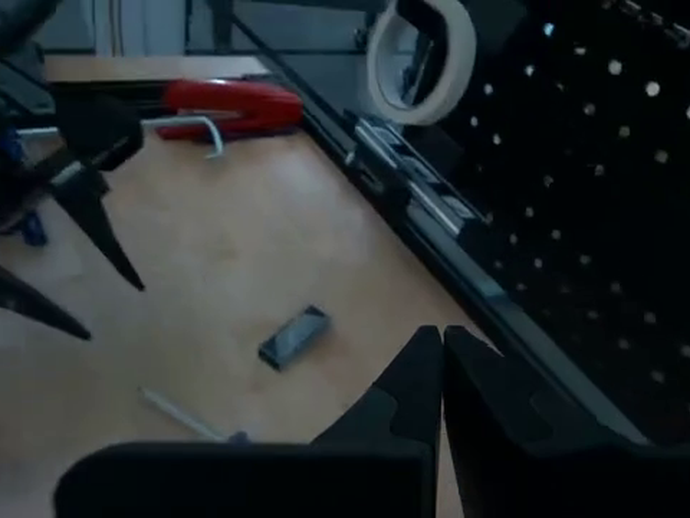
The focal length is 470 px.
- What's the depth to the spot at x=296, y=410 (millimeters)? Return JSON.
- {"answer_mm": 354}
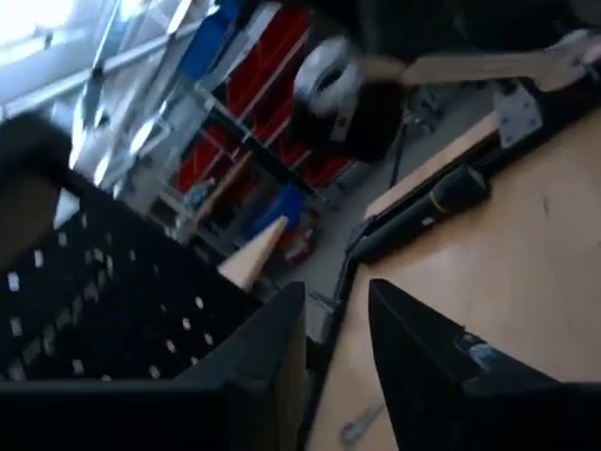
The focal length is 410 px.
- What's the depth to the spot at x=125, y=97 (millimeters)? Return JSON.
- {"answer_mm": 4446}
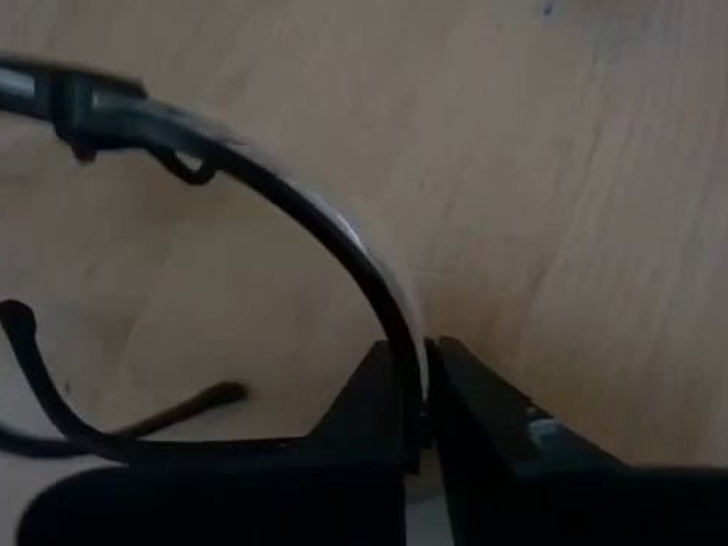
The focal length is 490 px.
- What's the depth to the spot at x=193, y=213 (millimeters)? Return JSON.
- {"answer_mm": 134}
